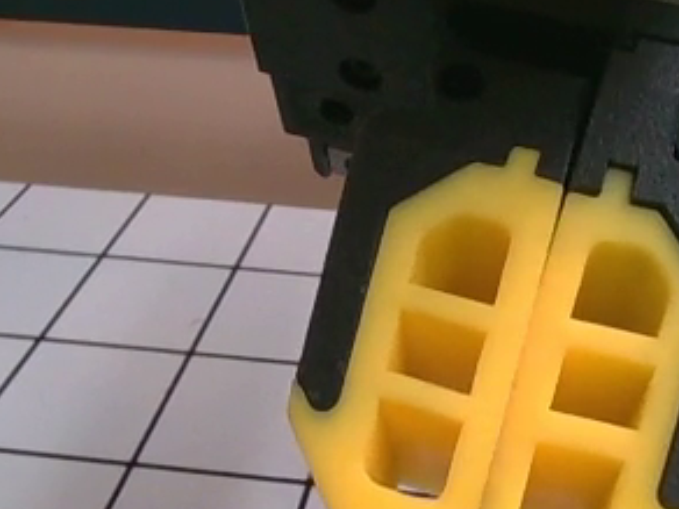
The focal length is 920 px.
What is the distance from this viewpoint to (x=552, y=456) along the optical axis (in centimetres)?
10.6

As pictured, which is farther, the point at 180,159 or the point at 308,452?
the point at 180,159

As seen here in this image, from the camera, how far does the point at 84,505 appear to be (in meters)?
0.49

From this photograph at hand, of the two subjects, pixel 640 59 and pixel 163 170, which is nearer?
pixel 640 59

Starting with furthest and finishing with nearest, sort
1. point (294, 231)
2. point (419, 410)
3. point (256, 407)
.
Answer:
point (294, 231) > point (256, 407) > point (419, 410)

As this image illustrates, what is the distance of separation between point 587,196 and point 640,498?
3.7 centimetres

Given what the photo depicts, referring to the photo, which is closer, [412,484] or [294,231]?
[412,484]

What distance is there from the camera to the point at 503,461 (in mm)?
105

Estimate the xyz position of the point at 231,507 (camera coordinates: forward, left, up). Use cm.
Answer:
(48.2, 5.7, -13.3)

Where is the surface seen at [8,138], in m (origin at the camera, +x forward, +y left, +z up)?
(0.855, 0.283, 0.097)

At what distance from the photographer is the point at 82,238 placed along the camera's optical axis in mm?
720

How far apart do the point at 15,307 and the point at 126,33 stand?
10.05 inches

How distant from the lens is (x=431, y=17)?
0.12 m

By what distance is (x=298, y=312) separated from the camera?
63.1 cm

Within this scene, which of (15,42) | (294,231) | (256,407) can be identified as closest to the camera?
(256,407)

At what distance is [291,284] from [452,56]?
53.8 centimetres

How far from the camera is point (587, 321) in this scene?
10.7cm

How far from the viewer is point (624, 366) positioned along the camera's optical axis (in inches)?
4.15

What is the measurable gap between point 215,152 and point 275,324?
0.24m

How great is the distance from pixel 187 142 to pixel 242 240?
5.69 inches

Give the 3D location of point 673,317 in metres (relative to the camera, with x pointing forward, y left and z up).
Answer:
(0.105, -0.039, -0.007)

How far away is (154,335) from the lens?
0.61 m

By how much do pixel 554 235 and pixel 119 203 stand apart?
0.68 meters
